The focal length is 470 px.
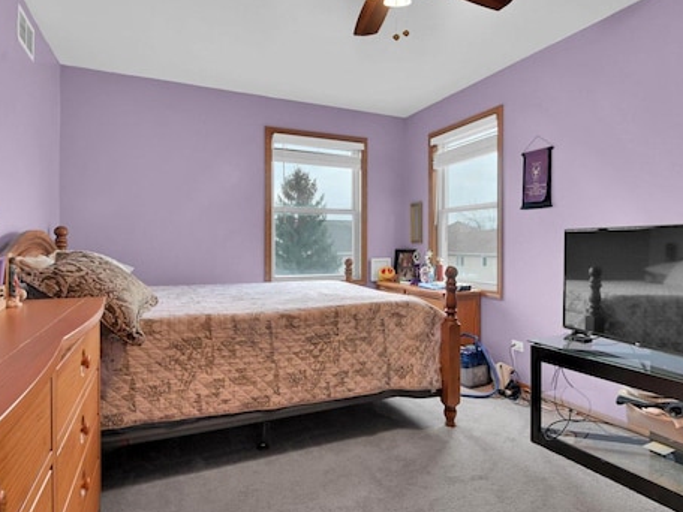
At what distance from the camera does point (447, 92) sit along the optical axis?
4.29 meters

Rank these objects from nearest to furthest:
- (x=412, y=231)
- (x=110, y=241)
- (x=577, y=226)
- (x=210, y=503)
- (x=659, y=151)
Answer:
(x=210, y=503) → (x=659, y=151) → (x=577, y=226) → (x=110, y=241) → (x=412, y=231)

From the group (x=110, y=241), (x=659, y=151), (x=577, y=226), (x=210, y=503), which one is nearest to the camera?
(x=210, y=503)

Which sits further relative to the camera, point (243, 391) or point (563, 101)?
point (563, 101)

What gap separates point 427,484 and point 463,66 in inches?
120

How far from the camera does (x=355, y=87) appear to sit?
13.9 ft

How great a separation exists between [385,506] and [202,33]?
3114mm

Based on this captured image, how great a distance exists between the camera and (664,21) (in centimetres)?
249

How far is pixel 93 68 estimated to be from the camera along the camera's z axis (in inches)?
159

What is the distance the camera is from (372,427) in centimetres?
291

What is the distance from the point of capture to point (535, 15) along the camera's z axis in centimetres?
280

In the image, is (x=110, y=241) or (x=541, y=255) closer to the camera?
(x=541, y=255)

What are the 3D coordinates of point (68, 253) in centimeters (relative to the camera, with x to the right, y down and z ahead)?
(-130, -1, 237)

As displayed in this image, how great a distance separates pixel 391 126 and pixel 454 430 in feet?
11.2

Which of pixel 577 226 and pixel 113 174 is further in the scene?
pixel 113 174

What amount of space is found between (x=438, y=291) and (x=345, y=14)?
2.27 metres

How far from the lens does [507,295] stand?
3682 mm

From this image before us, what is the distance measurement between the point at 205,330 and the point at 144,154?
2.45m

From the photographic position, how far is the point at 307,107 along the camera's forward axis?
187 inches

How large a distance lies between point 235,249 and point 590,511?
3509 millimetres

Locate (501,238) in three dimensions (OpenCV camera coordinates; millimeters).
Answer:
(1321, -143, 3729)

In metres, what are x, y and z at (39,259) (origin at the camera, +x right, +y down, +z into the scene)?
(-1.36, 0.02, 2.26)

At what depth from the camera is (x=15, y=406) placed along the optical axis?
602mm
